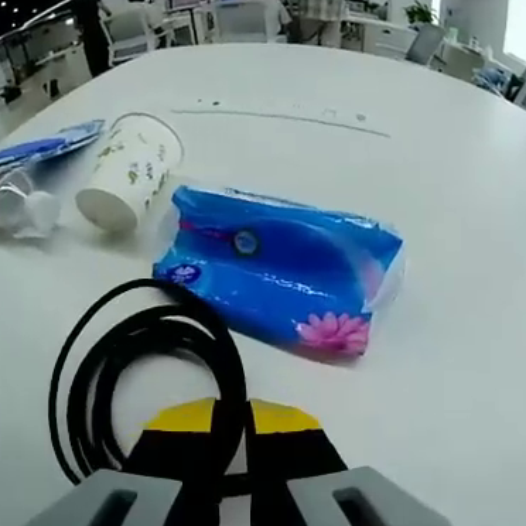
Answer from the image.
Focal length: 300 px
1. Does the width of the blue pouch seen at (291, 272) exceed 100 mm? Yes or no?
No.
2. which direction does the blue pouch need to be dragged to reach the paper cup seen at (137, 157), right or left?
Left.
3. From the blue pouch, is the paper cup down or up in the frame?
Up.
